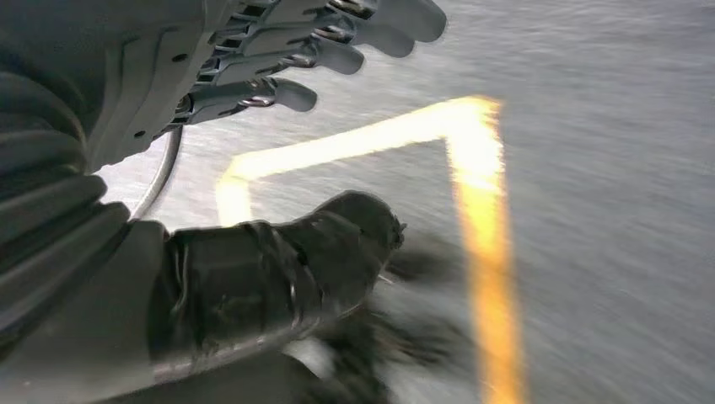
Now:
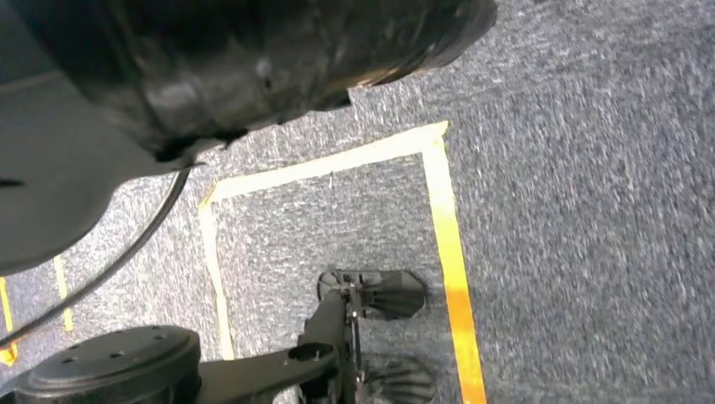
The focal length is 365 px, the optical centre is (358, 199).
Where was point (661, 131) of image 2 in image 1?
out of view
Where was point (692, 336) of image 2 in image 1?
out of view
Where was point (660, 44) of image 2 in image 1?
out of view
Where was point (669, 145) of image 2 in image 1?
out of view
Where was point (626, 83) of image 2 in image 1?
out of view
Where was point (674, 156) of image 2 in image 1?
out of view
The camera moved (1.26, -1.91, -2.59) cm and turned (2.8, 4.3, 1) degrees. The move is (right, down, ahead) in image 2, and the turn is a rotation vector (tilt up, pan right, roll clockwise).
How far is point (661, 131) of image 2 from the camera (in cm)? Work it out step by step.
Match in image 1: out of view, so can't triangulate
Depth: about 33.6 cm
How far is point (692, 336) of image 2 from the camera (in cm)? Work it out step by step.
Match in image 1: out of view, so can't triangulate
Depth: about 33.1 cm
